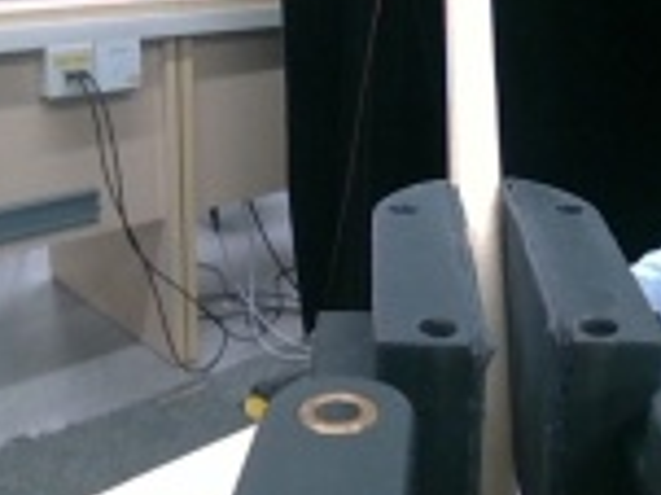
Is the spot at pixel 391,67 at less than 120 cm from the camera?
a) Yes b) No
b
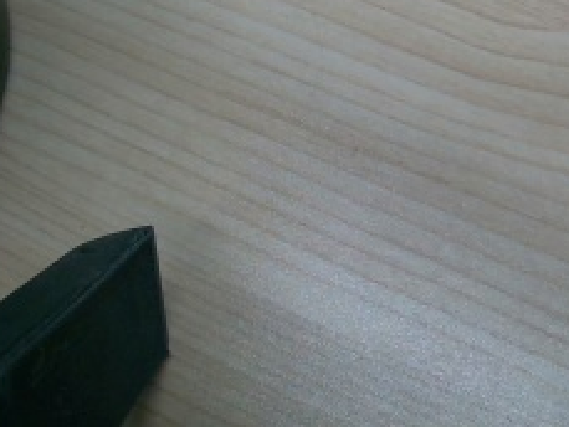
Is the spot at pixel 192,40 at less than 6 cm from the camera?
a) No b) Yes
a
